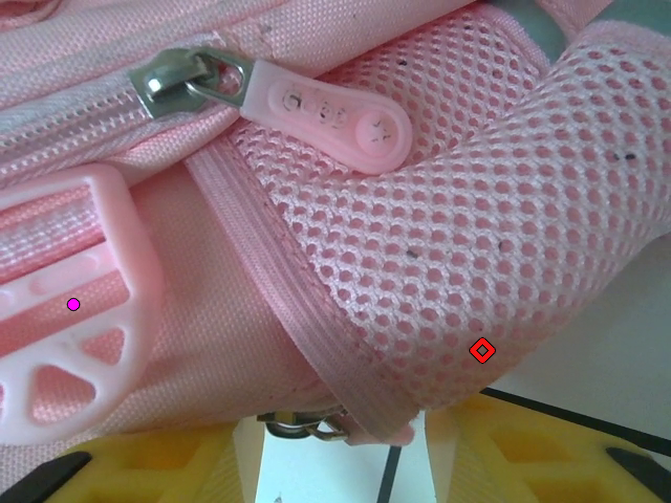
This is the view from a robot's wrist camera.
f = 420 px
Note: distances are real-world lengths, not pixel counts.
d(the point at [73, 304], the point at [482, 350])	2.4 inches.
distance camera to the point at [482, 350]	2.5 inches.
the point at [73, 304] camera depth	2.3 inches.
